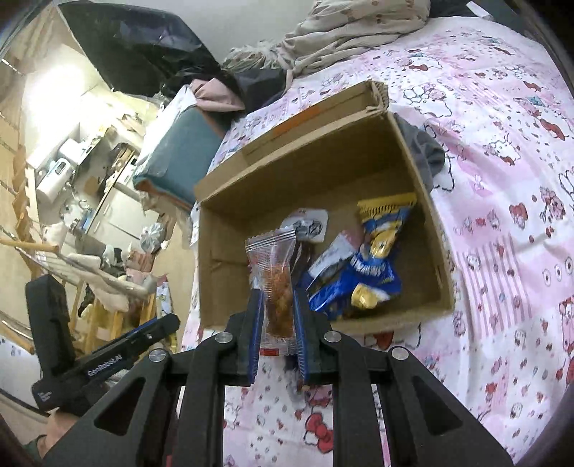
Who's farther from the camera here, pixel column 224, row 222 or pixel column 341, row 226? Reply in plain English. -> Pixel column 224, row 222 is more distant.
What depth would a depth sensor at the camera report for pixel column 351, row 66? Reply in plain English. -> Pixel column 351, row 66 sits about 527 millimetres away.
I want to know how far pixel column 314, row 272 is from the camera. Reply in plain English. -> That's 256 millimetres.
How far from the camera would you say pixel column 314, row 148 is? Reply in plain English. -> Estimated at 219 millimetres.
